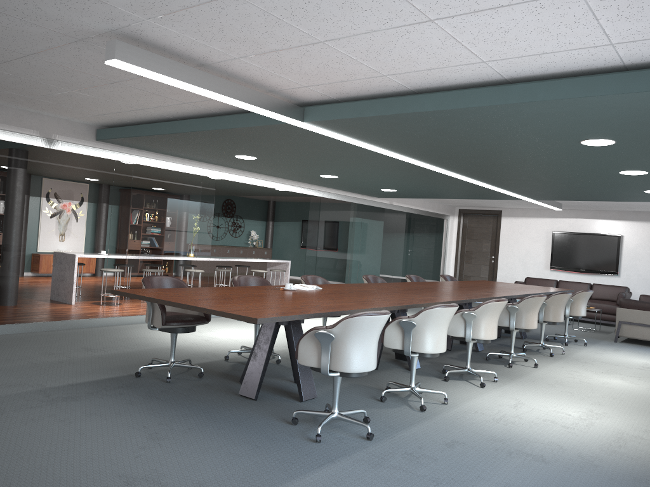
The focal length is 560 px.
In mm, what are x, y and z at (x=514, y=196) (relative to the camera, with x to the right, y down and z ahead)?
(2872, -707, 8533)

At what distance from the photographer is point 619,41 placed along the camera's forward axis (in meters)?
2.67

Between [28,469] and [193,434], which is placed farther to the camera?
[193,434]

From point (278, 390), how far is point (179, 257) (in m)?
3.42

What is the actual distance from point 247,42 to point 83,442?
230 cm

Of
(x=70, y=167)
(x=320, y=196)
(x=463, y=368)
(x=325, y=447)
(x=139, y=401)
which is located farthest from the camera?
(x=320, y=196)

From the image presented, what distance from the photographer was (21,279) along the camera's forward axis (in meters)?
5.61

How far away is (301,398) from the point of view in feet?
13.0

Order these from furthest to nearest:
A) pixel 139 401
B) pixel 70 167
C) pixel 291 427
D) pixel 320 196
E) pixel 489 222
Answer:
pixel 489 222, pixel 320 196, pixel 70 167, pixel 139 401, pixel 291 427

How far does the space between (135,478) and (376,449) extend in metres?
1.30

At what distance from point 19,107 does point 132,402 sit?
3.31 meters

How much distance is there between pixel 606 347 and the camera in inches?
300

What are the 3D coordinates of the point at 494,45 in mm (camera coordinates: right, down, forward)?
(855, -1000, 2846)

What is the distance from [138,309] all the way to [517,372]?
4304mm

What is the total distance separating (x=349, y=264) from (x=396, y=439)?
685cm

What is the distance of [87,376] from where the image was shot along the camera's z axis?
420cm

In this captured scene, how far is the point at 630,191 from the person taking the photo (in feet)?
22.5

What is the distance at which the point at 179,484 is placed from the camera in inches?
100.0

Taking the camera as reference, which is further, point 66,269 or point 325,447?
point 66,269

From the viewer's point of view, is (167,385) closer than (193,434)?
No

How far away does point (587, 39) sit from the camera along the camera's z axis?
2.67 m

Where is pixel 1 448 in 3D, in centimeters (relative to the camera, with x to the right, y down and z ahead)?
(-160, 101, 278)

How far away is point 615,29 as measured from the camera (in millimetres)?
2532
